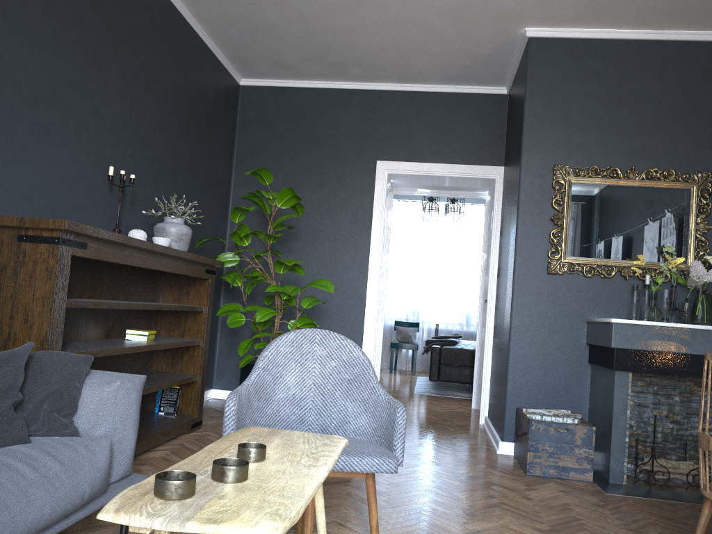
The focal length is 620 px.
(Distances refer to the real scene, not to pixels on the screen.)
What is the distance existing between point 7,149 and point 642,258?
3742mm

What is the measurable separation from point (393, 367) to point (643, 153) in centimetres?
636

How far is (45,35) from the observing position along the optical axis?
2.99m

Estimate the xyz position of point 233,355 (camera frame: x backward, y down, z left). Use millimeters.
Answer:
(-5691, 727, 1133)

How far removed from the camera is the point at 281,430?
1.71 meters

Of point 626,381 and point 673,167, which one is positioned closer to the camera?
point 626,381

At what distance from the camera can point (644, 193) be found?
4233mm

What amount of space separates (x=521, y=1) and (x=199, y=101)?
2.53 meters

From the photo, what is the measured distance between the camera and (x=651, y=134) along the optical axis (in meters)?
4.27

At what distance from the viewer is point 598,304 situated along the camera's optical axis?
4.24m

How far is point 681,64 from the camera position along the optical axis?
4281 mm

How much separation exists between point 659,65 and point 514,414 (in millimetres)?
2630

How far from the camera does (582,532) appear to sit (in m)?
2.72

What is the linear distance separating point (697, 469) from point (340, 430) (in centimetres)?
260

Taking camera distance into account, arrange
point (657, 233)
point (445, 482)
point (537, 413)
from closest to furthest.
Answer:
point (445, 482) → point (537, 413) → point (657, 233)

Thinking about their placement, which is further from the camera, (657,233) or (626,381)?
(657,233)

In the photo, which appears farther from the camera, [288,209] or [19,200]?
[288,209]

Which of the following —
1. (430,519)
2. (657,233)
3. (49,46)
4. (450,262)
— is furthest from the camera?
(450,262)

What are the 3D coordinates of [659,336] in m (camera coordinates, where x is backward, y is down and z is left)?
(-3.61, 0.35, -1.78)

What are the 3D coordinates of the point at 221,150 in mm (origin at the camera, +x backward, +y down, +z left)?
(-5486, -1124, 1197)

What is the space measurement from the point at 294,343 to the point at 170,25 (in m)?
2.95

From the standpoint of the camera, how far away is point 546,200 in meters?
4.33

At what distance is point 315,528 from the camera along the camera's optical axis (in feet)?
8.26
